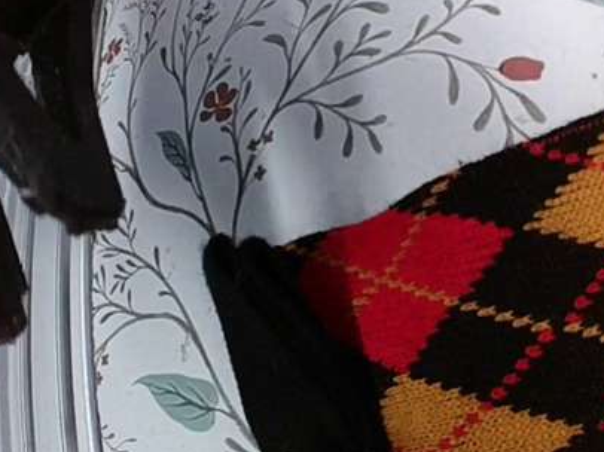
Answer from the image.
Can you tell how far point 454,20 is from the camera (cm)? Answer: Roughly 13 cm
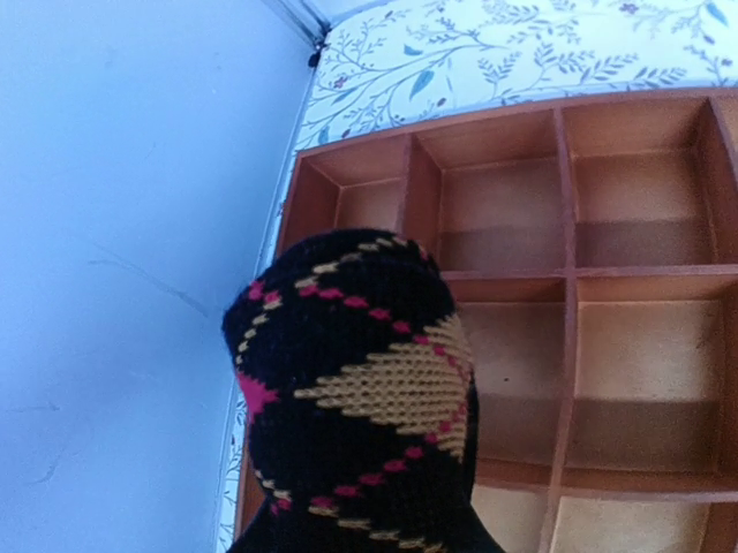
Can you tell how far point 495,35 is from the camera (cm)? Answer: Roughly 26 cm
